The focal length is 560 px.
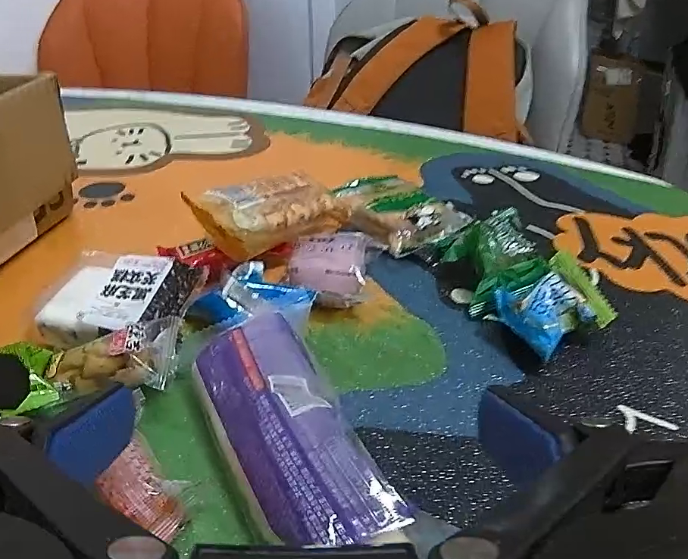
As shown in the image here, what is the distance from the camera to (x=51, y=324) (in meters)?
0.23

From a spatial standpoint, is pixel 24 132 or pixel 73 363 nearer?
pixel 73 363

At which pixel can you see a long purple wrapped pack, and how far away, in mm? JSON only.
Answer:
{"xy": [295, 420], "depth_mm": 170}

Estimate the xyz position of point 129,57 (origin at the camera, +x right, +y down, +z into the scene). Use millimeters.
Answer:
(-455, -474, 1088)

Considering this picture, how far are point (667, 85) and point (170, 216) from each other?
168.1 cm

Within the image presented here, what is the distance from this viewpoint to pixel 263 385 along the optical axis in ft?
0.60

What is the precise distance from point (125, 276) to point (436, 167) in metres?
0.26

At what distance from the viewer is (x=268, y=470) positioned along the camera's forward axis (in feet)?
0.54

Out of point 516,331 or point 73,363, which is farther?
point 516,331

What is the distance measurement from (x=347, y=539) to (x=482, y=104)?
2.151 ft

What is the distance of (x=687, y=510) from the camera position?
6.0cm

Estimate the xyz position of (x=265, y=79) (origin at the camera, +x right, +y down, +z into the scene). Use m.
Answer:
(-0.170, -0.442, 1.189)

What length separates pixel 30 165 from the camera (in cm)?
29.7

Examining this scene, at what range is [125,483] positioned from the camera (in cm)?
16.3

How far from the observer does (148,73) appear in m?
1.11

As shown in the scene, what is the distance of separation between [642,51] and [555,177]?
112.38 inches

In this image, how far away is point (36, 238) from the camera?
32.9 centimetres

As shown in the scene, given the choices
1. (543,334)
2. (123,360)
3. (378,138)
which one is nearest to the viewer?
(123,360)
